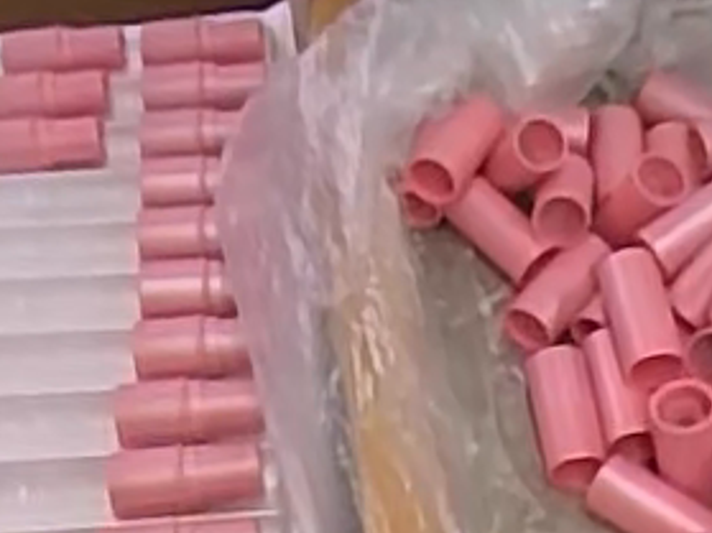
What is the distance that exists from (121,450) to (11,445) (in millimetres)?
45

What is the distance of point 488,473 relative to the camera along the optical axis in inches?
19.33

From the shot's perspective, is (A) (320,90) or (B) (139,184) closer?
(A) (320,90)

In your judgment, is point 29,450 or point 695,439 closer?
point 695,439

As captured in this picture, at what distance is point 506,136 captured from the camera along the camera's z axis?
1.817 ft

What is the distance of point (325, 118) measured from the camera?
525 millimetres

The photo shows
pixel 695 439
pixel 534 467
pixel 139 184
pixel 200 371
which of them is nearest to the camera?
pixel 695 439

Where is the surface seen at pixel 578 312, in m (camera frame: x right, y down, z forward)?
(0.080, 0.017, 0.530)

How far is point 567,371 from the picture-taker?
20.54 inches

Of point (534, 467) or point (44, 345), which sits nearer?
point (534, 467)

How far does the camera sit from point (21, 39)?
697 millimetres

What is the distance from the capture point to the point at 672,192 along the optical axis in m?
0.537

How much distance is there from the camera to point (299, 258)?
0.495 metres

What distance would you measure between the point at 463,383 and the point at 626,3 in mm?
148

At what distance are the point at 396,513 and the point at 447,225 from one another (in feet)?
0.506

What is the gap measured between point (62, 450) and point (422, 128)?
0.186 metres

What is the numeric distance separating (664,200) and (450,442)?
0.126 meters

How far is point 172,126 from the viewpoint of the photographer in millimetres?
650

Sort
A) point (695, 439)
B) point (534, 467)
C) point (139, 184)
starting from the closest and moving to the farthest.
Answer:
point (695, 439), point (534, 467), point (139, 184)

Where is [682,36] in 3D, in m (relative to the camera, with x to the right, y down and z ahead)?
(0.122, -0.085, 0.557)

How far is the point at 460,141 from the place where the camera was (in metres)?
0.567

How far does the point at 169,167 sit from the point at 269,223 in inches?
5.21

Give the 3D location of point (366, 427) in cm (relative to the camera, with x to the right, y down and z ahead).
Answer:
(0.3, 5.1, 46.1)
